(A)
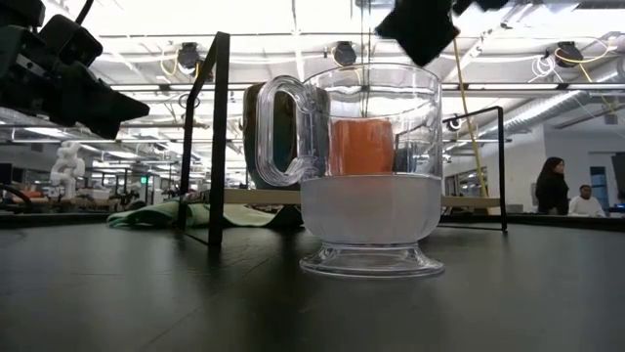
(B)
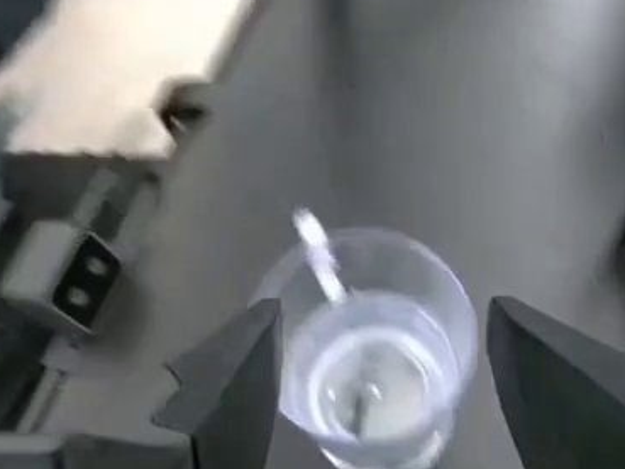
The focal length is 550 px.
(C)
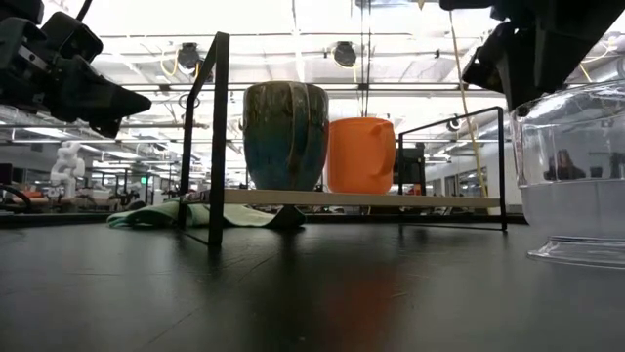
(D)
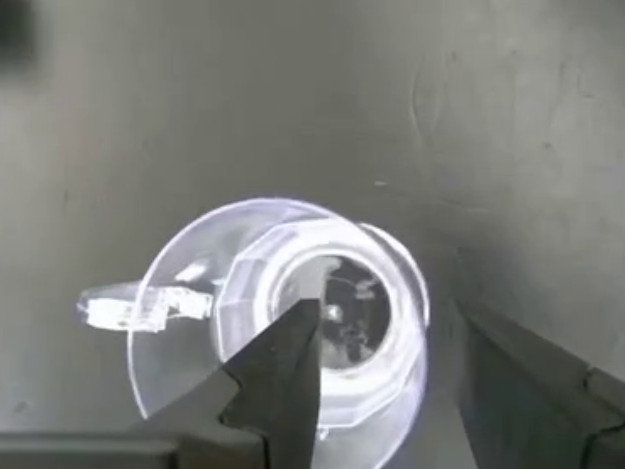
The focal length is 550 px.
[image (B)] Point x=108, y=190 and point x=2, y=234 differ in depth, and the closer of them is point x=108, y=190.
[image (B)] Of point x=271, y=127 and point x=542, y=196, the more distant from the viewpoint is point x=271, y=127.
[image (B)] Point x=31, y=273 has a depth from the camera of 25.9 centimetres.
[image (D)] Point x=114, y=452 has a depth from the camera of 3.5 centimetres.
